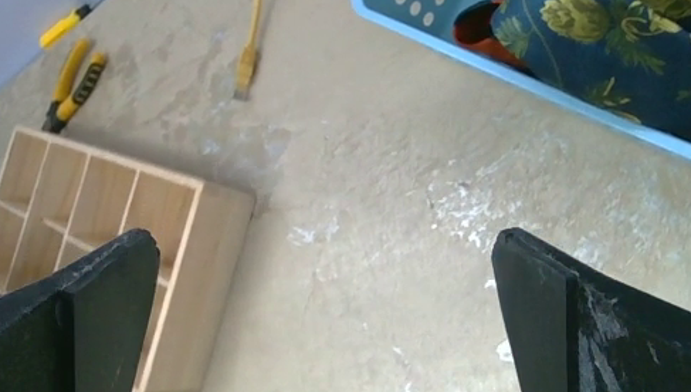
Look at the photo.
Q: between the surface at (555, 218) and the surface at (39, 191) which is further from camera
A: The surface at (39, 191)
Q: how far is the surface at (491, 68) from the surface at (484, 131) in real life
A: Approximately 9.2 centimetres
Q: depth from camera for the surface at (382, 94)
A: Approximately 42.1 centimetres
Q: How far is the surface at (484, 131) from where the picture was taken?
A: Approximately 37.2 centimetres
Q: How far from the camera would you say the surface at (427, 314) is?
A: Approximately 37.3 centimetres
